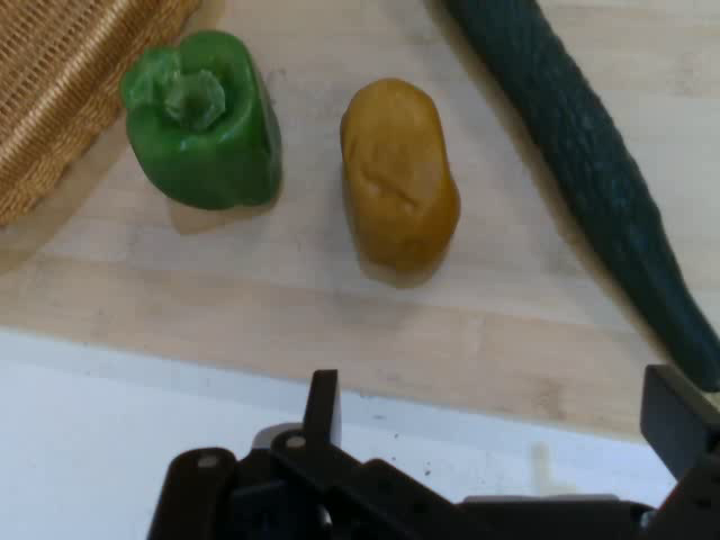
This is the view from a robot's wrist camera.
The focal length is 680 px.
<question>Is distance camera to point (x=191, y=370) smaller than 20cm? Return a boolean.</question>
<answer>false</answer>
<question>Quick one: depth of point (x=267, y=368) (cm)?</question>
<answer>36.8</answer>
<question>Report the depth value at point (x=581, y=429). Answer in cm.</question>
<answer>32.4</answer>
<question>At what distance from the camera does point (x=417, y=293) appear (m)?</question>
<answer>0.357</answer>
